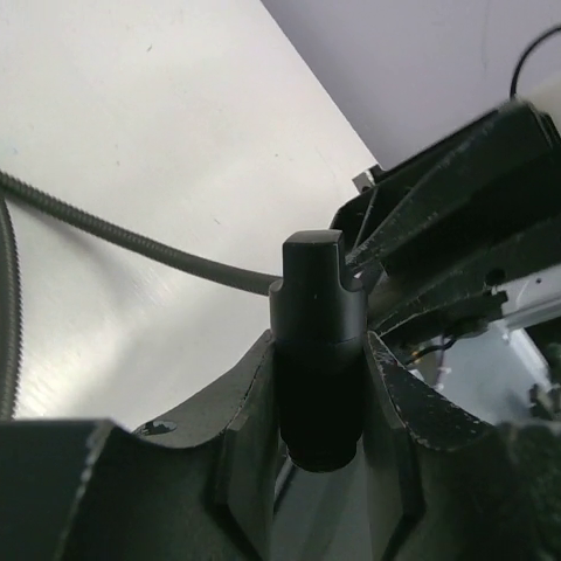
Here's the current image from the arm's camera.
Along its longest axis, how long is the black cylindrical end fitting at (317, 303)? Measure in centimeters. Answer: Roughly 6.3cm.
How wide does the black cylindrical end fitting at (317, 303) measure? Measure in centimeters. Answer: Around 2.3cm, I'd say.
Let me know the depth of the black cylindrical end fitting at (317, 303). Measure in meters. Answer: Estimated at 0.110m.
